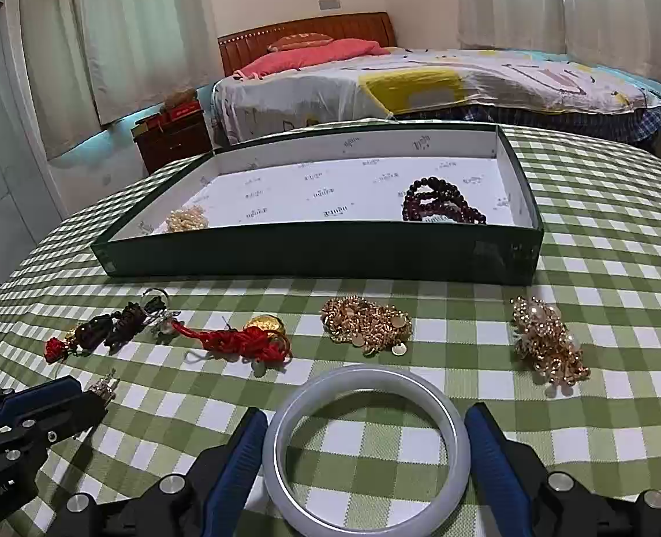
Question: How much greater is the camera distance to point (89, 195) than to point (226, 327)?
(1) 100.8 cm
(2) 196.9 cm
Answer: 2

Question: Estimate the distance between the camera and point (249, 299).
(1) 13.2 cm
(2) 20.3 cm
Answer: 2

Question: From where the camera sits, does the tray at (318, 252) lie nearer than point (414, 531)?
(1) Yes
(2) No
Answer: 2

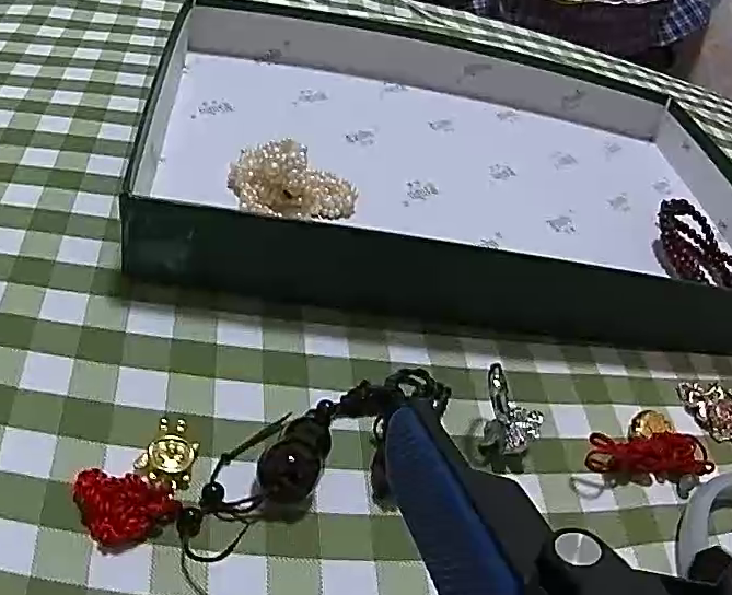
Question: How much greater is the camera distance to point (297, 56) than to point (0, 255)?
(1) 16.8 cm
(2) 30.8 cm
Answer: 1

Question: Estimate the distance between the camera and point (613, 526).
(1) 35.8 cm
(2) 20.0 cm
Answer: 2

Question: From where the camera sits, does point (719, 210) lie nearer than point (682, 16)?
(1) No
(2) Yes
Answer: 2

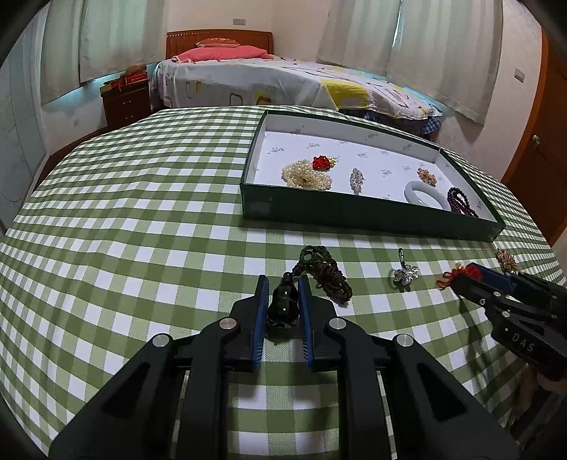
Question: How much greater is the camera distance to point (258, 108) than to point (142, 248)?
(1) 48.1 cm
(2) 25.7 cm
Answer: 2

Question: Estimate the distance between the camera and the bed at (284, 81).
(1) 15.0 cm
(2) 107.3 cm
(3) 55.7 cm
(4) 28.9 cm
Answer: 3

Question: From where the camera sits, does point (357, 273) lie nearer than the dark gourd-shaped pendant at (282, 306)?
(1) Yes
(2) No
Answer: 2

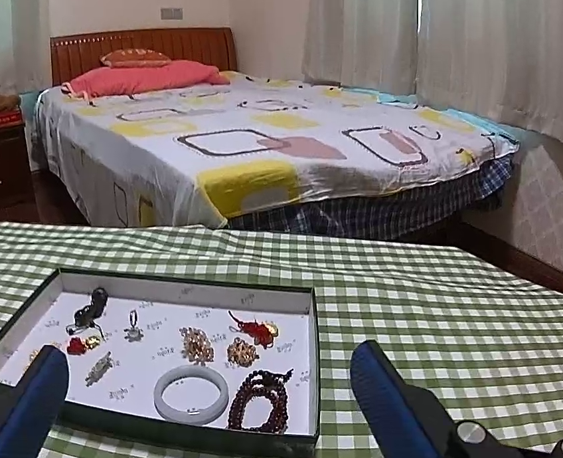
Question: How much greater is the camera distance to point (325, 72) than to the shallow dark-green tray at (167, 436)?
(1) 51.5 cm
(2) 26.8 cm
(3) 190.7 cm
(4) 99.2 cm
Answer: 3

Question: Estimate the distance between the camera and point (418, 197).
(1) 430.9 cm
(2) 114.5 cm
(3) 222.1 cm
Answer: 2

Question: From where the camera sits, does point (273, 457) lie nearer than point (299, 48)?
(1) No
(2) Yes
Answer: 2

